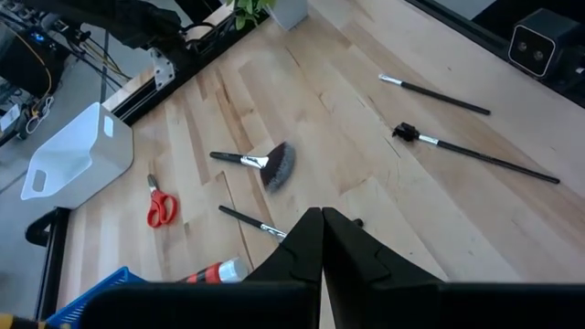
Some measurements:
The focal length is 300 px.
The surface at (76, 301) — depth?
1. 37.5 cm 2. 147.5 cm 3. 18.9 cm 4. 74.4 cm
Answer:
1. 37.5 cm
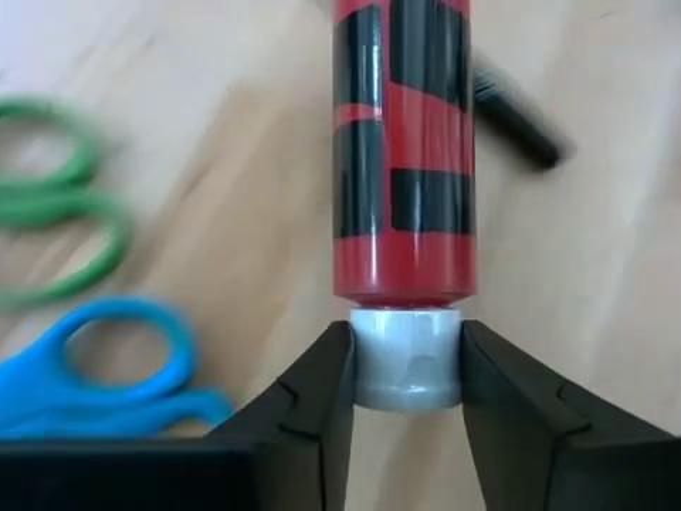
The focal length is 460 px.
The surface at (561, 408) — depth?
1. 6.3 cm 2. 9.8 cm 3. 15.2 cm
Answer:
1. 6.3 cm
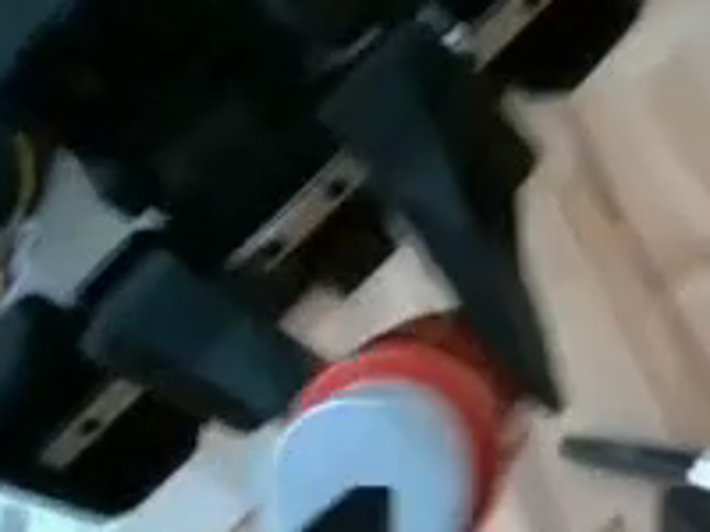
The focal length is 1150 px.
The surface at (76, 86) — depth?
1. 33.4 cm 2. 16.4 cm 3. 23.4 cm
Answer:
3. 23.4 cm
